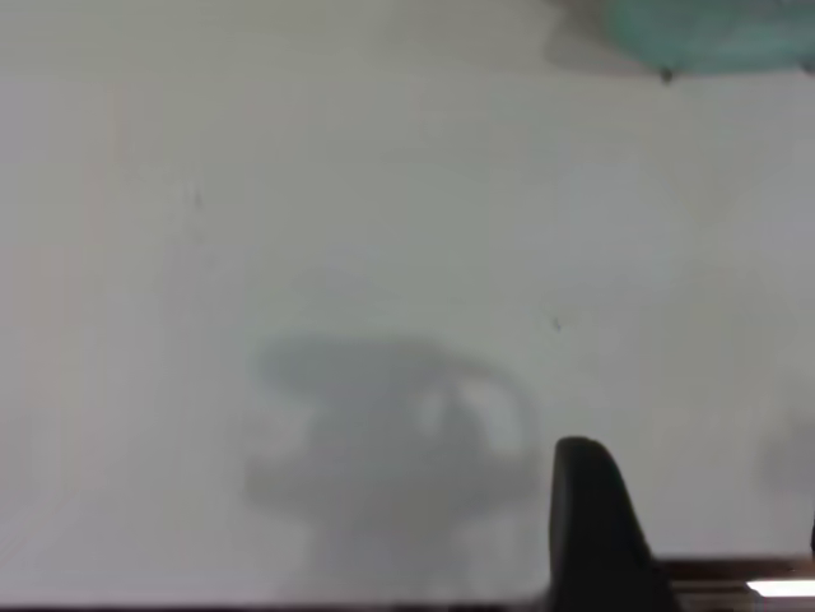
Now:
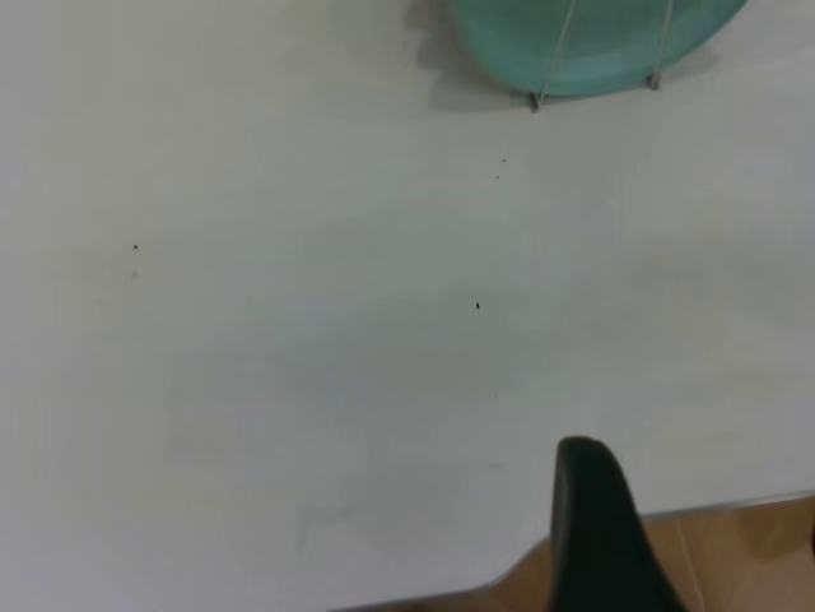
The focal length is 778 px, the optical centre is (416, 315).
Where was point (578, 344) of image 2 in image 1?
[659, 388]
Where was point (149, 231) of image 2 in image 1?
[221, 187]
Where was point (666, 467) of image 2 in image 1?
[717, 526]
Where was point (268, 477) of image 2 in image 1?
[331, 479]
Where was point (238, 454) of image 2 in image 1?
[304, 452]
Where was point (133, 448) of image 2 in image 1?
[201, 430]
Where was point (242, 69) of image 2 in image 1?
out of view
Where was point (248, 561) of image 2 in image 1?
[308, 556]
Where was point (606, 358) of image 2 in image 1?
[685, 407]
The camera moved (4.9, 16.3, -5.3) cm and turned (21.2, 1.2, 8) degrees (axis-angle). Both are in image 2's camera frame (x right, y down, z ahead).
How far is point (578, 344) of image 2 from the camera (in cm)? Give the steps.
In image 1: (659, 388)
Lens distortion: small
With the camera's turn undone = (659, 388) rotated by (-21.2, -1.2, -8) degrees = (695, 662)
Parallax in y = 662 - 344 = 318 px
Pixels from centre = 662 - 315 = 347 px
Depth = (focal length * move down - pixels from centre * move ahead) / parallax = (778 * 16.3 - 347 * (-5.3)) / 318 = (12681.4 - (-1839.1)) / 318 = 14520.5 / 318 = 45.7 cm
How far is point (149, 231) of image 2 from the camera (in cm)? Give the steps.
In image 1: (221, 187)
Lens distortion: small
With the camera's turn undone = (221, 187) rotated by (-21.2, -1.2, -8) degrees = (205, 508)
Parallax in y = 508 - 231 = 277 px
Pixels from centre = 508 - 315 = 193 px
Depth = (focal length * move down - pixels from centre * move ahead) / parallax = (778 * 16.3 - 193 * (-5.3)) / 277 = (12681.4 - (-1022.9)) / 277 = 13704.3 / 277 = 49.5 cm
